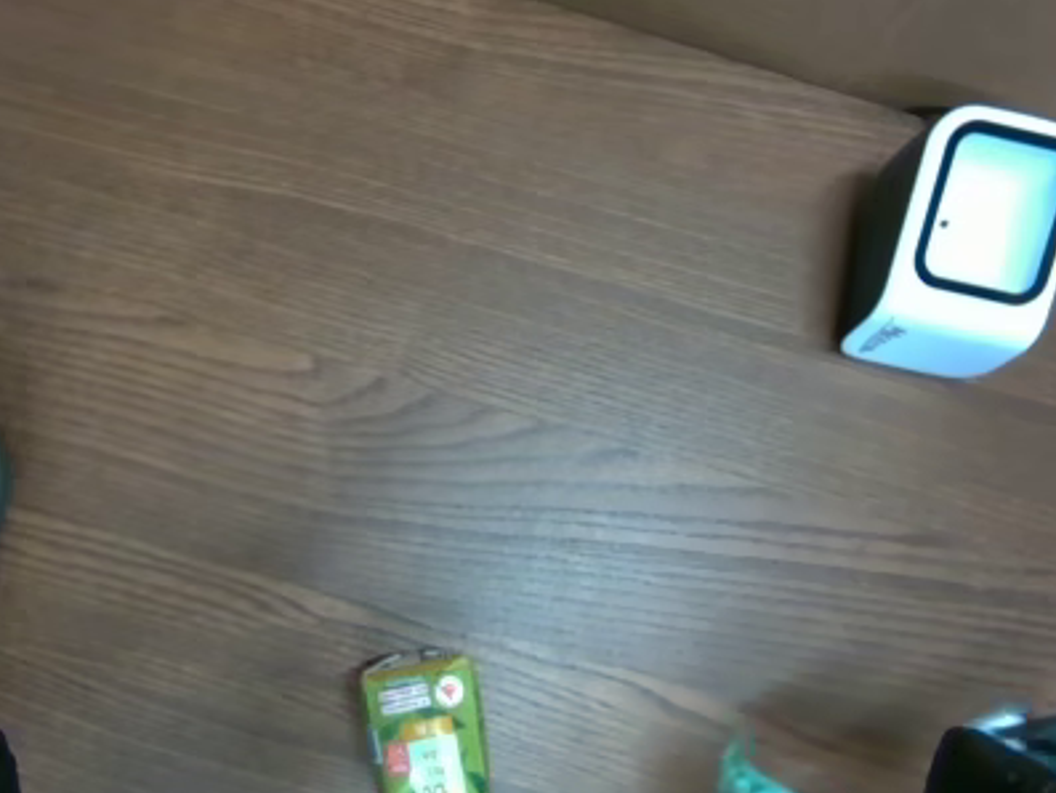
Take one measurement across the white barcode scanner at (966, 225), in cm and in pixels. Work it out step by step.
Actual size ≈ 13.9 cm
Endpoints: (927, 374), (997, 109)
Size in the image = sqrt((997 - 927)^2 + (374 - 109)^2) = 274 px
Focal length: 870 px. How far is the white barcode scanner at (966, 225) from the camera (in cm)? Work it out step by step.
Distance from the camera = focal length * actual size / size in the image = 870 * 13.9 / 274 = 44.1 cm
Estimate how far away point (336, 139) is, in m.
0.498
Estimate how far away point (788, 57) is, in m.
0.516
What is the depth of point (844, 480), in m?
0.492
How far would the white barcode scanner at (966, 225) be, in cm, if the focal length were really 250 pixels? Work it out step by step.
Distance from the camera = focal length * actual size / size in the image = 250 * 13.9 / 274 = 12.7 cm
